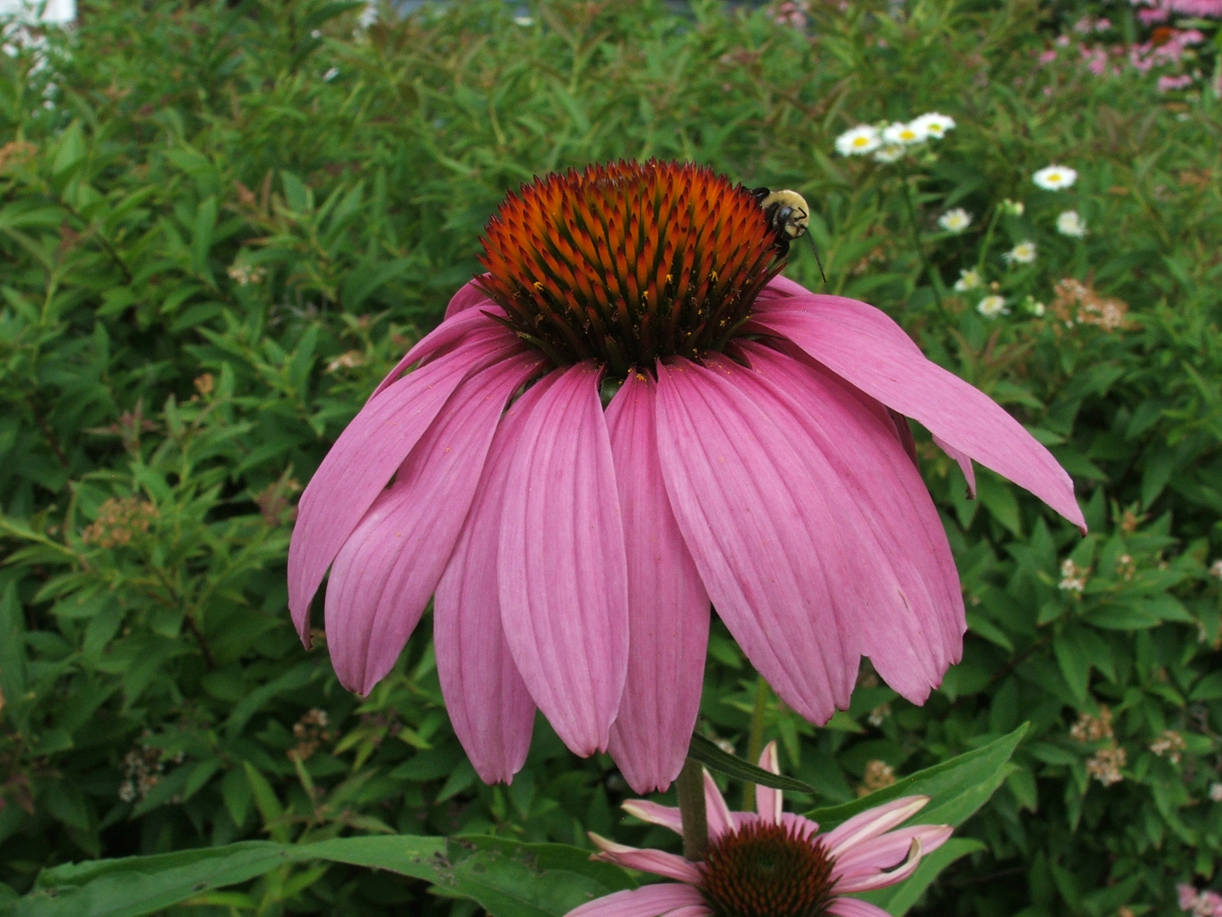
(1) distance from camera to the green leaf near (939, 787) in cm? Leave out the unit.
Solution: 19.6
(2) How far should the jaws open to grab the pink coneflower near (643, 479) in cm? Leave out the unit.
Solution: 8.5
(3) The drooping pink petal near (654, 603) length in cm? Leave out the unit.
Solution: 4.5
